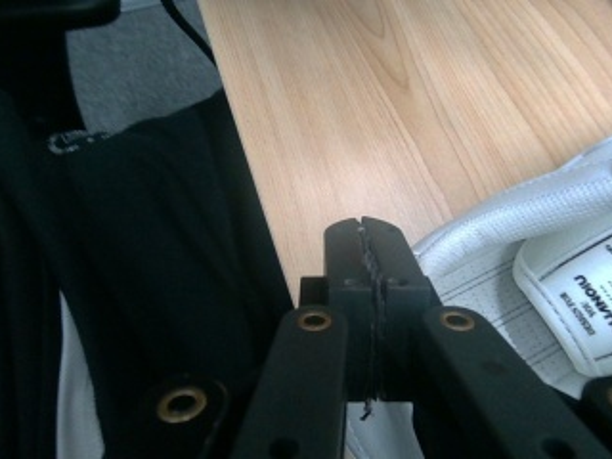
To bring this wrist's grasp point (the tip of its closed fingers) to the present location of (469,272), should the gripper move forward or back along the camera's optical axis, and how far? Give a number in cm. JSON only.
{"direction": "forward", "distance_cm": 7.9}

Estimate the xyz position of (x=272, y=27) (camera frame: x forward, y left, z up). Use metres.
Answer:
(0.256, 0.020, 0.124)

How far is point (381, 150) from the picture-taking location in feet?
0.735

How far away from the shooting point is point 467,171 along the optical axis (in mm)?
218

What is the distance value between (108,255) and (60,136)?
11.8 centimetres

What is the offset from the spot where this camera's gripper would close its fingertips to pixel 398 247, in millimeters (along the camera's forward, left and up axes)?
(-16, -8, 2)

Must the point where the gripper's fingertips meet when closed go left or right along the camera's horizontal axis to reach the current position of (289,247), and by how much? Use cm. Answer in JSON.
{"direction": "left", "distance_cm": 2.2}

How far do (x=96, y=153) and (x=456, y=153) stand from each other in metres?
0.238

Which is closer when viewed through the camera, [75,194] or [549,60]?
[549,60]

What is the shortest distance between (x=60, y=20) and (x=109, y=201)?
0.138m

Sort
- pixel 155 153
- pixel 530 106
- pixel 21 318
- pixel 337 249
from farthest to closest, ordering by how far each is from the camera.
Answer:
1. pixel 155 153
2. pixel 530 106
3. pixel 21 318
4. pixel 337 249

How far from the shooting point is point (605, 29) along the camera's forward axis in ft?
0.825

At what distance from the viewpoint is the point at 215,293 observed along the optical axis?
0.268m

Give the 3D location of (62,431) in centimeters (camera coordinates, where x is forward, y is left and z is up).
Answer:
(18.8, 10.8, -9.0)

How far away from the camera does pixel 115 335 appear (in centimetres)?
23.1

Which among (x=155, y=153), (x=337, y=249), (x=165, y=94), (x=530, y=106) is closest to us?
(x=337, y=249)

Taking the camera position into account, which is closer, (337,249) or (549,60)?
(337,249)

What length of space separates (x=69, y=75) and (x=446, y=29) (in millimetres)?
297

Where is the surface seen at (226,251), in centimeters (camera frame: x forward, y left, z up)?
(27.8, 5.2, -1.5)

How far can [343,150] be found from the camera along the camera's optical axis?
0.737 ft

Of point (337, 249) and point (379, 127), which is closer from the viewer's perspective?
point (337, 249)

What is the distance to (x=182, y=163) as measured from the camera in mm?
296

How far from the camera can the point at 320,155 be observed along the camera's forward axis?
22.4 centimetres

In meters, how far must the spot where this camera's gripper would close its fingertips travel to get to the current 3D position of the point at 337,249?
0.018

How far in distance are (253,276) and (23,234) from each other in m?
0.128

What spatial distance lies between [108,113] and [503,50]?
95.9 cm

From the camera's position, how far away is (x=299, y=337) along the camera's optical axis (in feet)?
0.221
